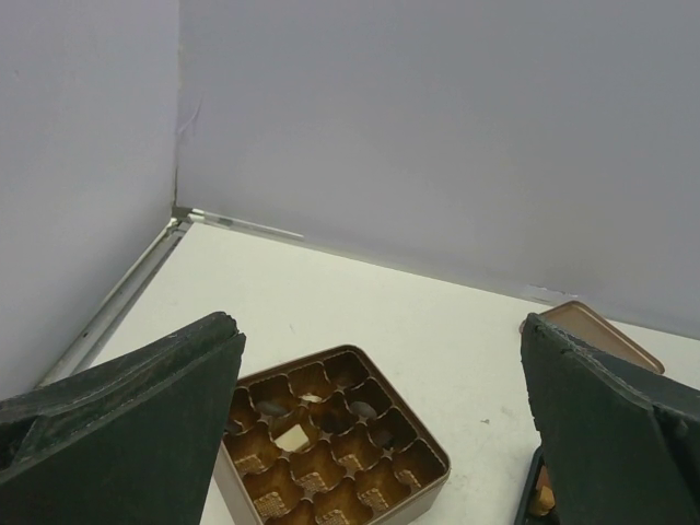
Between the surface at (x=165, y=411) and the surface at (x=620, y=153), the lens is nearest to the surface at (x=165, y=411).
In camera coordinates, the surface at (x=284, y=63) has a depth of 667 millimetres.
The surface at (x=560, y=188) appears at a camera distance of 724 millimetres.
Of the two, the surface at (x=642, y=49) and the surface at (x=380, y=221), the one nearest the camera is the surface at (x=642, y=49).
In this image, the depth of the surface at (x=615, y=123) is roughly 660 millimetres.
